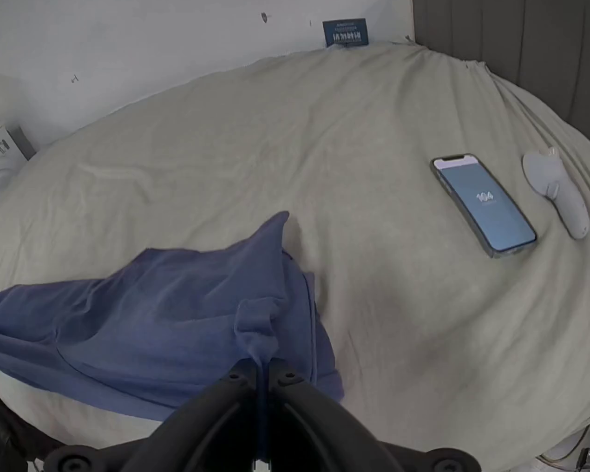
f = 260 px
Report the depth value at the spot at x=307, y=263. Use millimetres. 229 millimetres
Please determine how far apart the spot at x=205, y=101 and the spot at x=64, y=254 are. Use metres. 0.49 metres
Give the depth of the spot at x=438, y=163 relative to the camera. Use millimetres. 287 millimetres
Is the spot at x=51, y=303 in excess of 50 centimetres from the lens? no
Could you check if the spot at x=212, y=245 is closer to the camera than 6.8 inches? no
